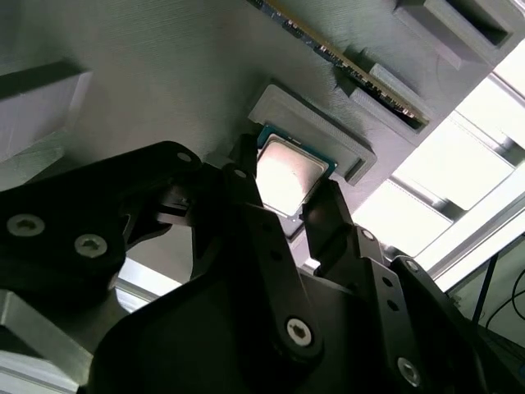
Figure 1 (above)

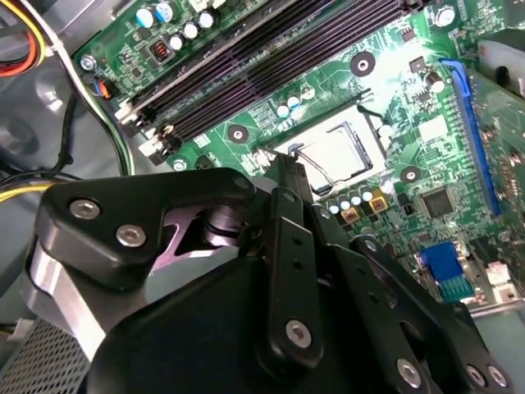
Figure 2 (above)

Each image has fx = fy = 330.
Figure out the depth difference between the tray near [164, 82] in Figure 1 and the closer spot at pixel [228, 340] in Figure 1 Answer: 78 mm
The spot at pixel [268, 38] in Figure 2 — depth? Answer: 150 mm
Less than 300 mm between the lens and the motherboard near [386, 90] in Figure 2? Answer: Yes
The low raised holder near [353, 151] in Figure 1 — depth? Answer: 143 mm
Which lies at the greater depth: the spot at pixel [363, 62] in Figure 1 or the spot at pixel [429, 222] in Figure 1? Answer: The spot at pixel [429, 222] in Figure 1
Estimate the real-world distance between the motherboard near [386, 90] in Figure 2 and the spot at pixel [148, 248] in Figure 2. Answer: 145 mm
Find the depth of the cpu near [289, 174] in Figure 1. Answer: 147 mm
